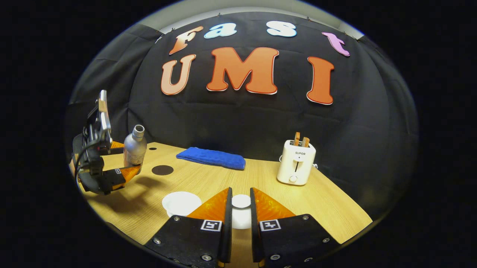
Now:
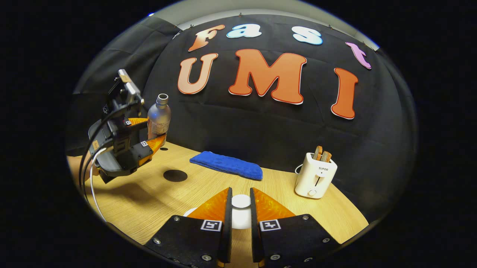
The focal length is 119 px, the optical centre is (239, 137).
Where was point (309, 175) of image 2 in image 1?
[288, 161]
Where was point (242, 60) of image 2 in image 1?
[218, 58]
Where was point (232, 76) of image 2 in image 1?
[209, 74]
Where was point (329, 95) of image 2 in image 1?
[304, 83]
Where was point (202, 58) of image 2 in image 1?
[181, 60]
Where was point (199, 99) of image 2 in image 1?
[181, 98]
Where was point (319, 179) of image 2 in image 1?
[298, 165]
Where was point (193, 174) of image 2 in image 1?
[179, 168]
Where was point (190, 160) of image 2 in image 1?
[176, 156]
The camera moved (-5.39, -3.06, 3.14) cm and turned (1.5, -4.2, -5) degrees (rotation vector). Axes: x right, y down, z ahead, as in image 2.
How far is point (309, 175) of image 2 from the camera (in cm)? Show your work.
In image 1: (288, 161)
Lens distortion: too large to triangulate
Depth: about 34.0 cm
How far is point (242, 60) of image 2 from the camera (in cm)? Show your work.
In image 1: (218, 58)
Lens distortion: too large to triangulate
Depth: about 51.3 cm
